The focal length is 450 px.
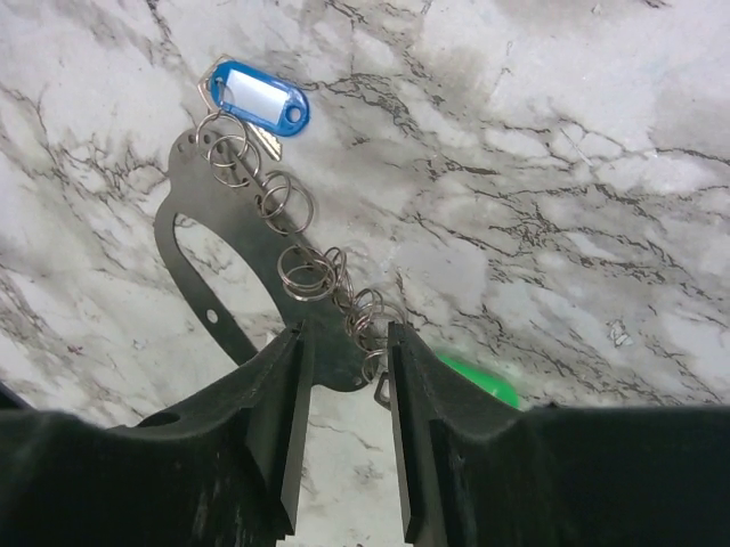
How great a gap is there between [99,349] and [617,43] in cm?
31.3

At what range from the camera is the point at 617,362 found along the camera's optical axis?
0.583 feet

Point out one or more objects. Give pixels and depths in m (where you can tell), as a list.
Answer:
- blue-tagged key (260, 99): 0.197 m
- green-tagged key (486, 381)
- curved metal plate (188, 274): 0.240 m
- short chain (298, 274)

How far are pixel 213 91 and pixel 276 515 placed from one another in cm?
17.9

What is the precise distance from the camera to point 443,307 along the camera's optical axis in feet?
0.645

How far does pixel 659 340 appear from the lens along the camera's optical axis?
0.559 feet

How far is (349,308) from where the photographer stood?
0.689 feet

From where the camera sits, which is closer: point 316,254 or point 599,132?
point 599,132

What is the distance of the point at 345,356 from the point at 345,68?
0.129 metres

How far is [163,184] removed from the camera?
231mm

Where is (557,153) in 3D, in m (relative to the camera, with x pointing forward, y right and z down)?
(0.166, 0.070, -0.046)

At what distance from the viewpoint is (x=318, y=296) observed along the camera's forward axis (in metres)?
0.212

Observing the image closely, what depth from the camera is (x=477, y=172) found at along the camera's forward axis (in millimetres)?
177

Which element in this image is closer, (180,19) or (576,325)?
(576,325)

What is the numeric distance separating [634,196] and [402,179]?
88 millimetres

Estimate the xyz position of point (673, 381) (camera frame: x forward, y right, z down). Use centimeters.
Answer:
(17.2, 11.9, 4.1)

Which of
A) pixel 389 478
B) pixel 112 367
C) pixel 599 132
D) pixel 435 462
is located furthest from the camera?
pixel 112 367

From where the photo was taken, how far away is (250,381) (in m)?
0.094
